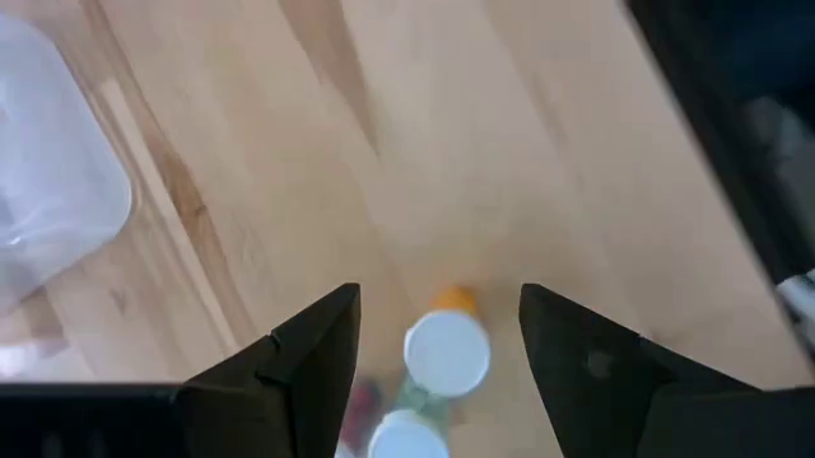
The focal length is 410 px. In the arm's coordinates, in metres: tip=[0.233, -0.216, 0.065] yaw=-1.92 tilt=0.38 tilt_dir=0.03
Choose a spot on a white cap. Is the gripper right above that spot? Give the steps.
White cap: pixel (446, 341)
Where the gripper would land: (459, 273)
Gap right in the image ≈ -0.002 m
Gap up in the image ≈ -0.017 m
Image right, in the arm's axes = (cos(yaw), sin(yaw)) = (cos(-1.92), sin(-1.92)) = (-0.342, -0.940)
Image up, in the arm's axes = (-sin(yaw), cos(yaw)) = (0.940, -0.342)
Move = gap right × image right + gap up × image up = -0.002 × (-0.342, -0.940) + (-0.017) × (0.940, -0.342) = (-0.015, 0.008) m
Goal = tip + move = (0.233, -0.216) + (-0.015, 0.008) = (0.218, -0.208) m
Distance to move = √((-0.015)² + 0.008²) = 0.017 m
Lined up (within 0.02 m)? 0.017 < 0.02, so yes
